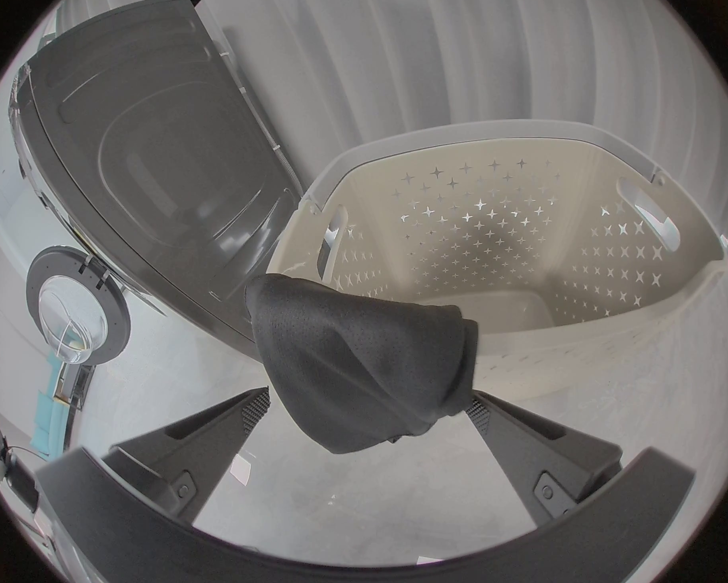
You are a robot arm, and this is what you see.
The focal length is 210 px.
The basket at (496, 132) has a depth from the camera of 18.7 centimeters.
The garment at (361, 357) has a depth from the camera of 8.3 centimeters.
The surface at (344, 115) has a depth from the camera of 43.2 centimeters.
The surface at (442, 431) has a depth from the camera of 31.1 centimeters.
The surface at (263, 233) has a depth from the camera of 38.7 centimeters.
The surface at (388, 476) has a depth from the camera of 29.1 centimeters.
